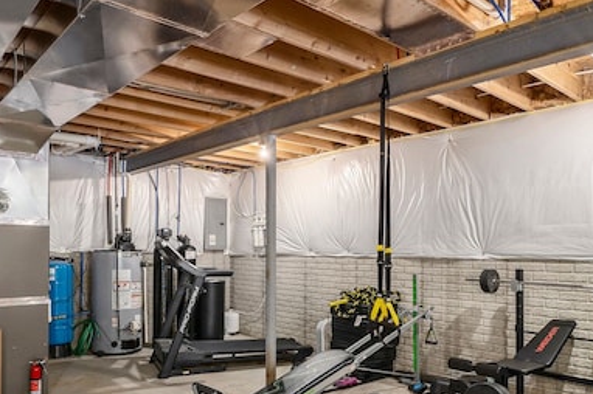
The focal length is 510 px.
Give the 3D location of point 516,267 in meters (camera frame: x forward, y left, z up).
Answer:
(4.38, -1.95, -0.63)

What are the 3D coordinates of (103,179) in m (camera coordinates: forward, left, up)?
(6.64, 2.49, 0.21)

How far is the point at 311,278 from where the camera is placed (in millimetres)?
6357

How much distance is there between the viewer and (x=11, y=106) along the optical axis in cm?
354

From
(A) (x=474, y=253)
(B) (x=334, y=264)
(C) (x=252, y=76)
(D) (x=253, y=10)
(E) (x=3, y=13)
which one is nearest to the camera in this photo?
(E) (x=3, y=13)

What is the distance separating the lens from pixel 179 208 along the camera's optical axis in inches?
283

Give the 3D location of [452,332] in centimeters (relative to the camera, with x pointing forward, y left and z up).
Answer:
(477, -152, -133)

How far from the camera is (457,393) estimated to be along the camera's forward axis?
11.4 ft

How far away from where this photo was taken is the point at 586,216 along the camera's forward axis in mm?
3925

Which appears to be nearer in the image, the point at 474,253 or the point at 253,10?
the point at 253,10

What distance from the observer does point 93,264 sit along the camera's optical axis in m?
6.36

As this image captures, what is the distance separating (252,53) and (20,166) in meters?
2.54

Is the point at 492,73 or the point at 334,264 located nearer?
the point at 492,73

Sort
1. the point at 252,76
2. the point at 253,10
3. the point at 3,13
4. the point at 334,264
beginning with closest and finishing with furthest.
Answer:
the point at 3,13 < the point at 253,10 < the point at 252,76 < the point at 334,264

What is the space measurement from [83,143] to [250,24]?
334 centimetres

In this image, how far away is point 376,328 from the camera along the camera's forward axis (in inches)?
151

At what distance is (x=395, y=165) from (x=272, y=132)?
1.64m

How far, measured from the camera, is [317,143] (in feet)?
20.1

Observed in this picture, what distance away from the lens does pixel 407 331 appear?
513cm

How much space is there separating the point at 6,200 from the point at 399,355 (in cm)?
396

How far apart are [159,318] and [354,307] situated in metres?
2.65

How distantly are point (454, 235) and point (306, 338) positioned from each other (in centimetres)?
254
